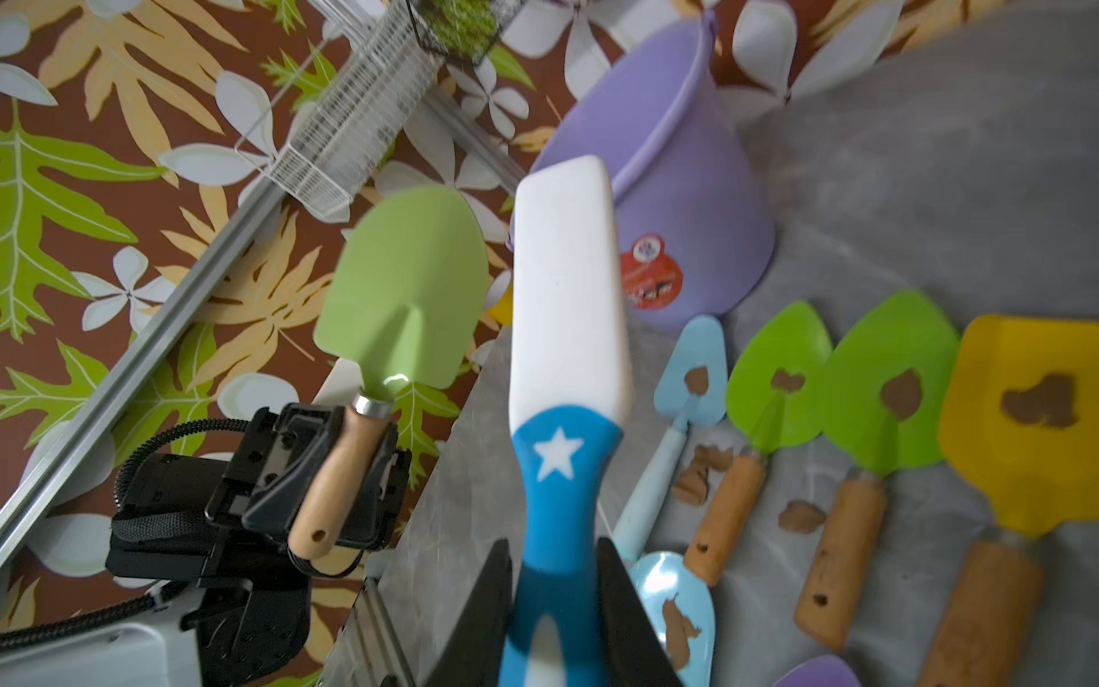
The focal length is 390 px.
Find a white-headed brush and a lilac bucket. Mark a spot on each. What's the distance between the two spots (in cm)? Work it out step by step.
White-headed brush: pixel (565, 286), depth ≈ 11.2 cm
Lilac bucket: pixel (683, 196), depth ≈ 27.7 cm
Difference in the image plane ≈ 12.4 cm
Depth difference = 27.7 - 11.2 = 16.5 cm
Straight-line distance = √(difference in the image plane² + depth difference²) = √(12.4² + 16.5²) = 20.6 cm
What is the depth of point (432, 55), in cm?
53.7
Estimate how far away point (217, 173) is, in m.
0.531
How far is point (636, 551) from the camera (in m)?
0.289
